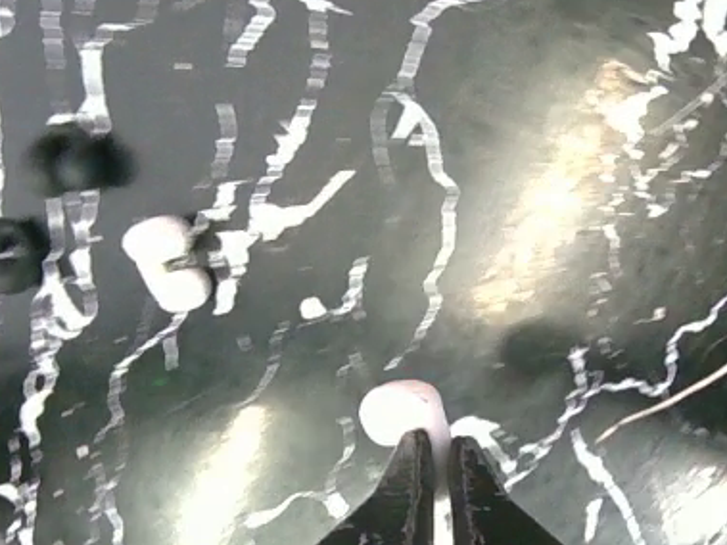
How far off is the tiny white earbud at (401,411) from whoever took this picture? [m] 0.146m
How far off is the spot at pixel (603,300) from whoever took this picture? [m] 0.157m
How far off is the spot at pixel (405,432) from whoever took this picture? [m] 0.144m
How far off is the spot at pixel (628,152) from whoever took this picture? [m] 0.149m
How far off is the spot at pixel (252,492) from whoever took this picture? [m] 0.234m
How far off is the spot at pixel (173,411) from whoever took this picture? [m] 0.249m
